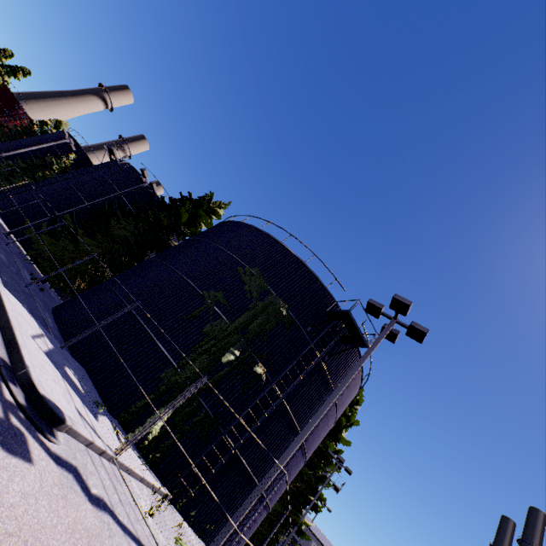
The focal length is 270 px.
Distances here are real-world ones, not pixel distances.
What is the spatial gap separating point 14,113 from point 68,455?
269 feet

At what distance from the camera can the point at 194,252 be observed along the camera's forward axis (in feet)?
56.2

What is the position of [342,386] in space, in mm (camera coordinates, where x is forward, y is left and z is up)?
(8984, -2288, -3748)

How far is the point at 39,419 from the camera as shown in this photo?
524cm

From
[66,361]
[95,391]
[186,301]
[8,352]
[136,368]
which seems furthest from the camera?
[186,301]

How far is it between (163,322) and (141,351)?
1.57 metres

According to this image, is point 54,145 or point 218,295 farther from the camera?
point 54,145

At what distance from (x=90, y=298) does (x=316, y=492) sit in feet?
77.9

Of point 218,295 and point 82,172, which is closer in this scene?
point 218,295

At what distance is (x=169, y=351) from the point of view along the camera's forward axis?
40.9 feet

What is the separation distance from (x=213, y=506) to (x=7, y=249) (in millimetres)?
16620

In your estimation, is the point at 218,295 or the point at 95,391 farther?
the point at 218,295

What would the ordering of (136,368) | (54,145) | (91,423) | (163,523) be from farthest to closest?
(54,145), (136,368), (163,523), (91,423)

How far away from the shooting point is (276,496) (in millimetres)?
14992

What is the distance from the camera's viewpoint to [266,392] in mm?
13422

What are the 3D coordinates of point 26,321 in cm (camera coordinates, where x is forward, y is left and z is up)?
(800, 724, -141)

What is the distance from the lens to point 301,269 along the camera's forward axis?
55.0 ft

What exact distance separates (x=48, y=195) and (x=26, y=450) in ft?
94.2

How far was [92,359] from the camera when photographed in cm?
1178

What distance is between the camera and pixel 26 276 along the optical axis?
14.5 meters

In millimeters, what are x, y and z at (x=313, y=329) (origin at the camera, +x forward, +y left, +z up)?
(15555, -2309, -3232)

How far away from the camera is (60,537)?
3715 millimetres

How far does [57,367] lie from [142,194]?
954 inches
